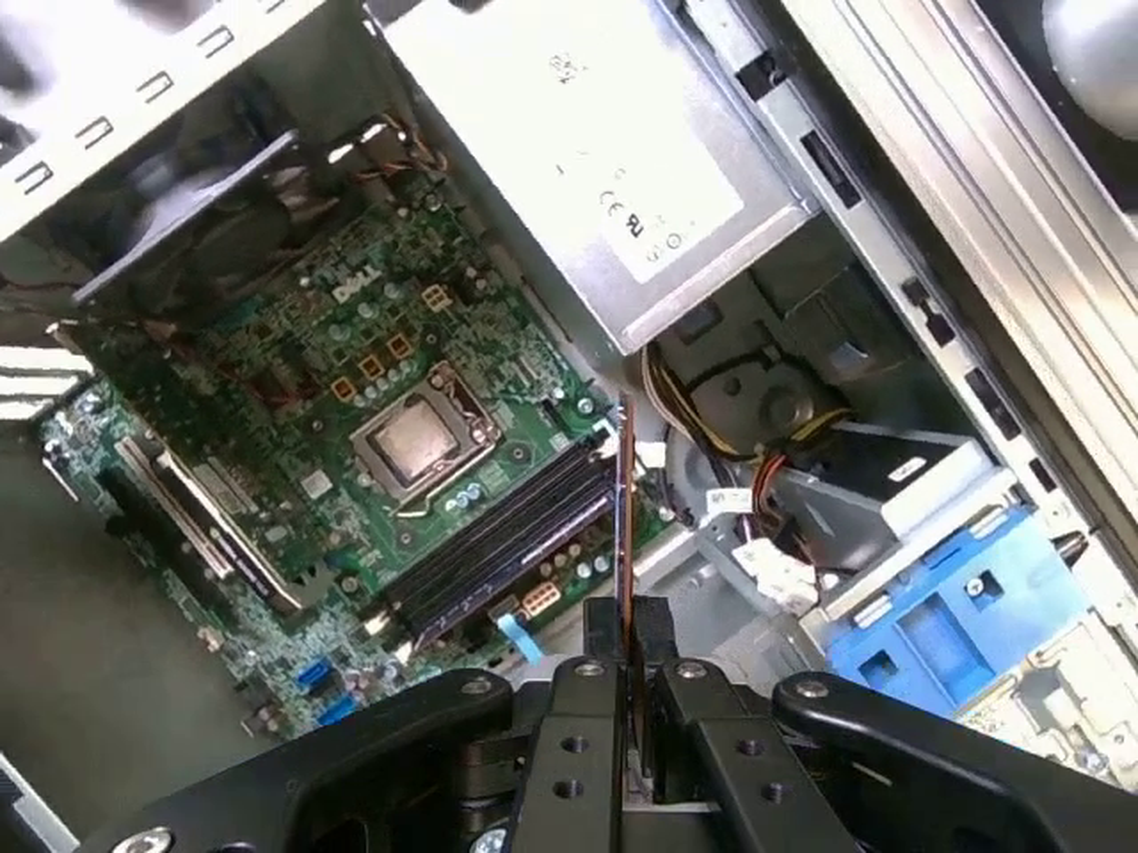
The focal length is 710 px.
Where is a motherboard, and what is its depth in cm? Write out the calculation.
Pixel: (358, 470)
Opposite edges: (143, 560), (578, 375)
Span in pixels = √((578 − 143)² + (560 − 375)²) = 473 px
True span ≈ 25.1 cm
Depth = focal length × true span ÷ span in pixels = 710 × 25.1 ÷ 473 = 37.7 cm
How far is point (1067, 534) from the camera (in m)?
0.231
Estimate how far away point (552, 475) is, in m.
0.369
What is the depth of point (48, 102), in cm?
35.7
